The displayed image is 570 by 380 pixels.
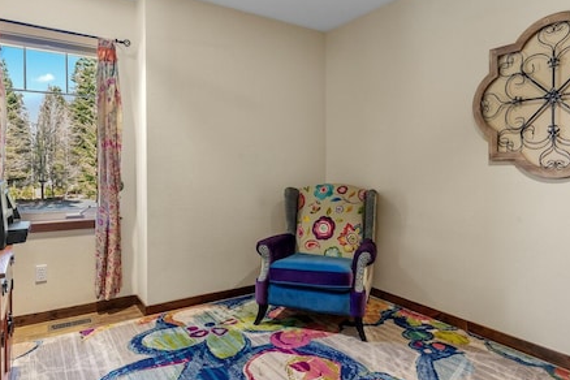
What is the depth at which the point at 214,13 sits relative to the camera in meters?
3.43

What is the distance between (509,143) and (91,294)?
11.2 ft

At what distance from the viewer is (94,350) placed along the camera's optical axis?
8.38 ft

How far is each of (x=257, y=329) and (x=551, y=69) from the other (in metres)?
2.61

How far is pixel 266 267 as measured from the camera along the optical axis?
118 inches

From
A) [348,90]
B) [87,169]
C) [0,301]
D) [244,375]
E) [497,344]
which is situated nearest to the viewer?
[0,301]

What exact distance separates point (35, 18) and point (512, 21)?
344cm

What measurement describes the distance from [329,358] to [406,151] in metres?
1.80

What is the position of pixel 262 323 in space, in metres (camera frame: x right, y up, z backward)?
(-0.18, -1.03, -3.01)

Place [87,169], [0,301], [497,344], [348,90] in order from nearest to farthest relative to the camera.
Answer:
1. [0,301]
2. [497,344]
3. [87,169]
4. [348,90]

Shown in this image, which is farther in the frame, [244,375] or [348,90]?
[348,90]

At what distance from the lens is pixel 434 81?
3.09 metres

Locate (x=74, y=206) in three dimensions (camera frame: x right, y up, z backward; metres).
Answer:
(-1.78, -0.14, -3.24)

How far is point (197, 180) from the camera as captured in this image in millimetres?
3411

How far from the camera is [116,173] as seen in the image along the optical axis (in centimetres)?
316

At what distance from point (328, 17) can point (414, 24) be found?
0.90 meters

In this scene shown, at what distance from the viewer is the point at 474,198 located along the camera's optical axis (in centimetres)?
286

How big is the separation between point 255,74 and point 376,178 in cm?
152

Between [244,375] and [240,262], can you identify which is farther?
[240,262]

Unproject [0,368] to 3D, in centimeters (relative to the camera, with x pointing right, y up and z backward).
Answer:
(-111, -70, -149)

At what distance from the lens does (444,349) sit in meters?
2.62

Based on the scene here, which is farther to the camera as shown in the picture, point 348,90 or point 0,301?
point 348,90

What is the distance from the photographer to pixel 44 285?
3022 millimetres
